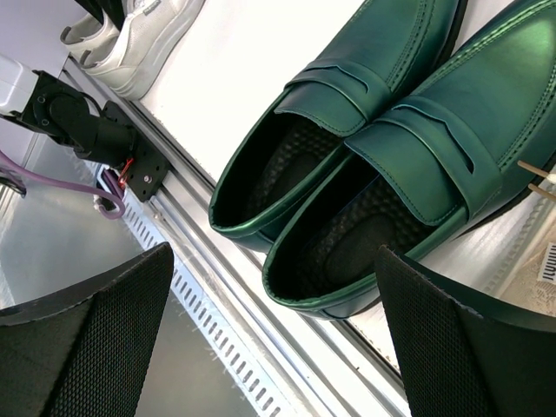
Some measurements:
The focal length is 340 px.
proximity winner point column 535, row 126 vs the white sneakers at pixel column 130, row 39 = point column 535, row 126
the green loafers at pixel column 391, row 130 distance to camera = 21 cm
